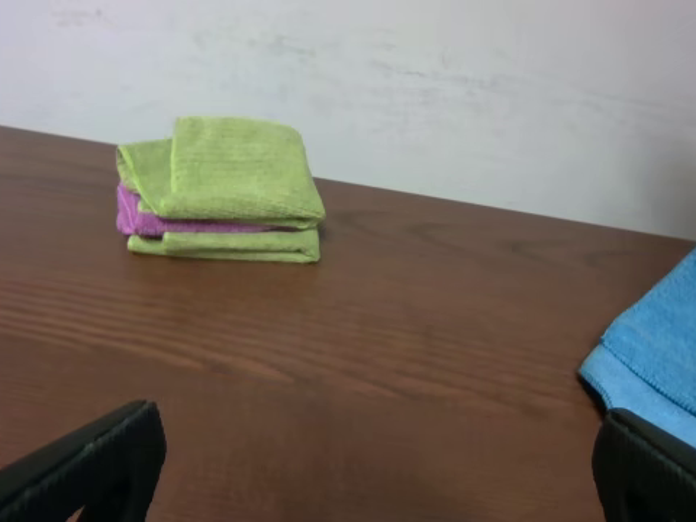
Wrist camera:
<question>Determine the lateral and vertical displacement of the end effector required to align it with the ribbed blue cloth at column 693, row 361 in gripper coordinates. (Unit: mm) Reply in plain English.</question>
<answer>Move the gripper 265 millimeters to the right and 173 millimeters down.</answer>
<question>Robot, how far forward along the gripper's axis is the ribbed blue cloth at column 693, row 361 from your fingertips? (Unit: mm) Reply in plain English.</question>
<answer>242 millimeters more.</answer>
